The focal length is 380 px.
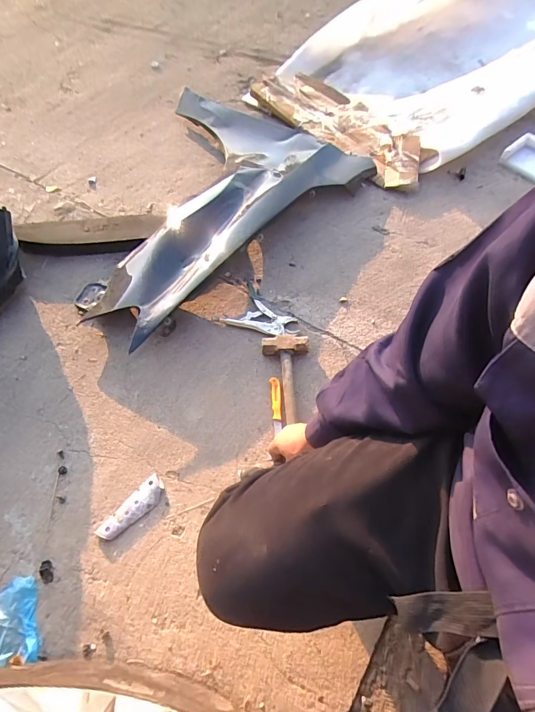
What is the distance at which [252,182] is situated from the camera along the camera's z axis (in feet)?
3.660

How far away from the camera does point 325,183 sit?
3.732ft

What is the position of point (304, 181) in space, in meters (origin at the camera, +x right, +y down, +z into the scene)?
(0.106, -0.505, 1.094)

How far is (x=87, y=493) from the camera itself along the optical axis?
2.501 feet

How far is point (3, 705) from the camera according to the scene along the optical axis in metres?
0.485

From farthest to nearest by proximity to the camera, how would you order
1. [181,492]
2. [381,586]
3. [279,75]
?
1. [279,75]
2. [181,492]
3. [381,586]

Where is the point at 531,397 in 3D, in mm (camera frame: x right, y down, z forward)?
(156, 24, 224)

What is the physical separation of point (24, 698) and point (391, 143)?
1564mm

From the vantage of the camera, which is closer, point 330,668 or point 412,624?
point 412,624

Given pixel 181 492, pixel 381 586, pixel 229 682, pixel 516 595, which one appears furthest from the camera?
pixel 181 492

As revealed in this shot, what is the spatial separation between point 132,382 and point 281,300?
0.425 m

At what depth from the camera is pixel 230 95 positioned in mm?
1574

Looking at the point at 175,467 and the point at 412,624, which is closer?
the point at 412,624

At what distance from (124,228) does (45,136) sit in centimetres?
74.3

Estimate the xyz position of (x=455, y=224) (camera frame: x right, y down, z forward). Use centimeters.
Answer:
(56.1, -39.1, 112.8)

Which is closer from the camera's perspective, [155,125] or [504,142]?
[504,142]

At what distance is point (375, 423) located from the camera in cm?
47.8

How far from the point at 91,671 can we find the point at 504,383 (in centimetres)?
74.9

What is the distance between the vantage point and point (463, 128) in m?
1.238

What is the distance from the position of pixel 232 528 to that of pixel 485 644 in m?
0.250

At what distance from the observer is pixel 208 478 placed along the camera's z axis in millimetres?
782

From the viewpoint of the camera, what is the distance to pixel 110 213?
116.6cm

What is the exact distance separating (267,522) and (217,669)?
1.356 ft
